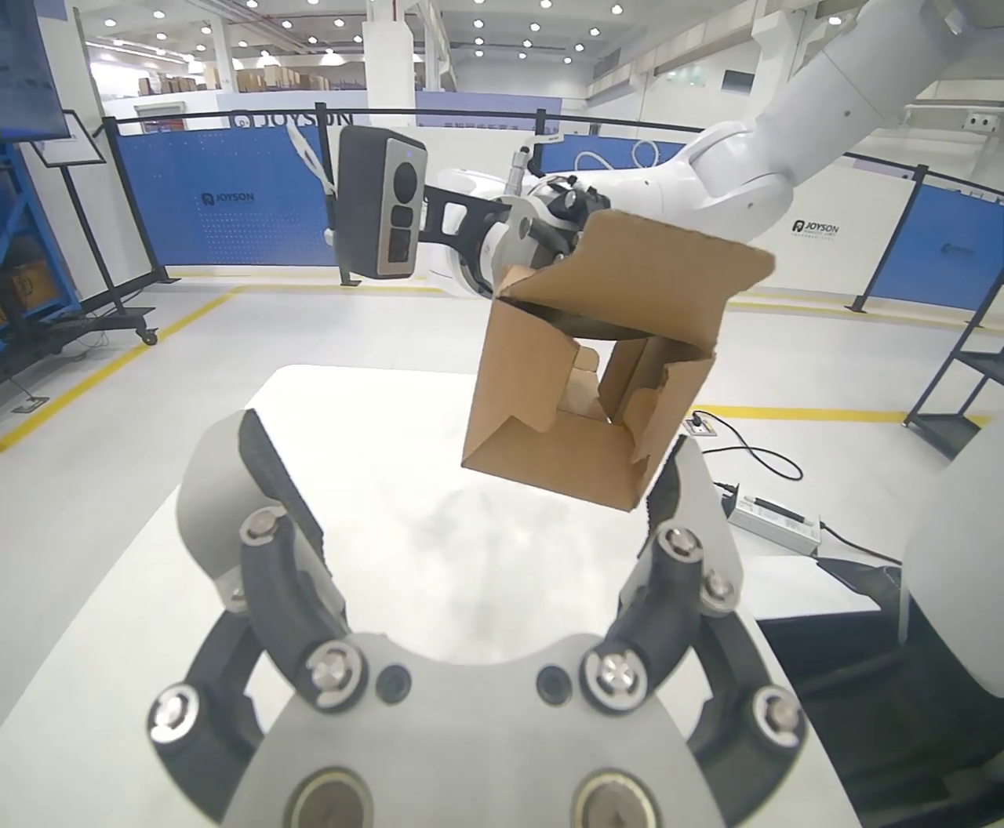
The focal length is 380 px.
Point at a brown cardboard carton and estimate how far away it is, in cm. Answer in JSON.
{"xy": [639, 283], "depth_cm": 9.7}
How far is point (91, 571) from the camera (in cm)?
92.3
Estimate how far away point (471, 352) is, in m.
2.097
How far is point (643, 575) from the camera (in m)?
0.079
